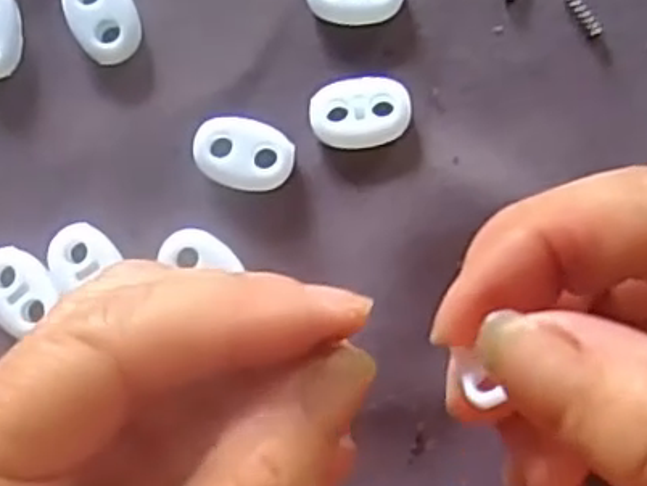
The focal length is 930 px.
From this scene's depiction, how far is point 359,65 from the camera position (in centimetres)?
21.5

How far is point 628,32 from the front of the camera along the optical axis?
0.21 m

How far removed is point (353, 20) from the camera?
21.3 centimetres

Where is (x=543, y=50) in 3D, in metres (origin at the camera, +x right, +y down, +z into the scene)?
(0.051, -0.045, 0.215)

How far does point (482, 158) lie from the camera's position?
0.695 feet

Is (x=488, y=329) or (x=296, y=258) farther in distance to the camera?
(x=296, y=258)

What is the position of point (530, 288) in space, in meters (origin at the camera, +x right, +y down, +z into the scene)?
(0.034, 0.007, 0.154)

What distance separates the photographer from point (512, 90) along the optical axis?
21.4 cm

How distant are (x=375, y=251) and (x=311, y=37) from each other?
5.2 cm

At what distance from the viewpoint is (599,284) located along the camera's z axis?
153 millimetres

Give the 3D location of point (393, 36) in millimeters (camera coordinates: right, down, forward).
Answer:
(16, -48, 216)

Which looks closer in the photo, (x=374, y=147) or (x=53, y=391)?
(x=53, y=391)

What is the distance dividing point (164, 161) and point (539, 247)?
0.10 meters

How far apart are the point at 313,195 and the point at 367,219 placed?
0.01m

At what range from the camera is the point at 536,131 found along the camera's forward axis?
0.21 m

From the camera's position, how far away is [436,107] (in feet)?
0.70

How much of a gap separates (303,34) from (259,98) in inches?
0.73

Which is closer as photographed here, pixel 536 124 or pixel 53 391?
pixel 53 391

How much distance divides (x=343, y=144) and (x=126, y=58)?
5.4 cm

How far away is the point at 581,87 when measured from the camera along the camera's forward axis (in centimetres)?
21.4

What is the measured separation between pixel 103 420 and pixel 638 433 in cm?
8.3
